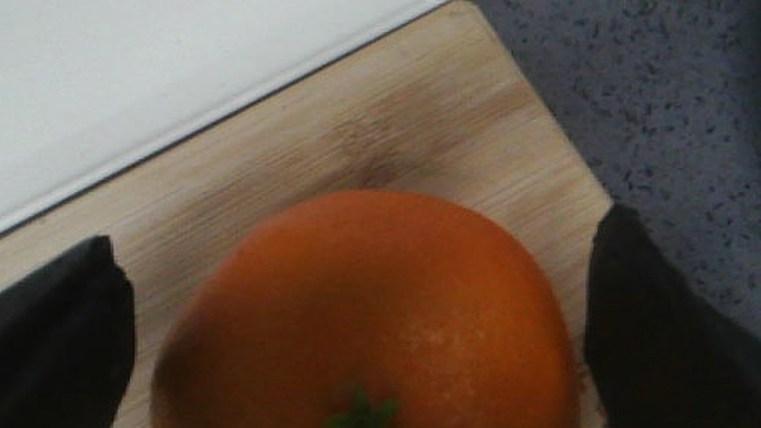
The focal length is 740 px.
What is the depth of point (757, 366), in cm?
7.8
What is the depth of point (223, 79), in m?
0.197
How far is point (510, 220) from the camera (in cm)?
17.4
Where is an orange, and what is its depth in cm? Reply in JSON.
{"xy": [368, 371], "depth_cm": 10.1}
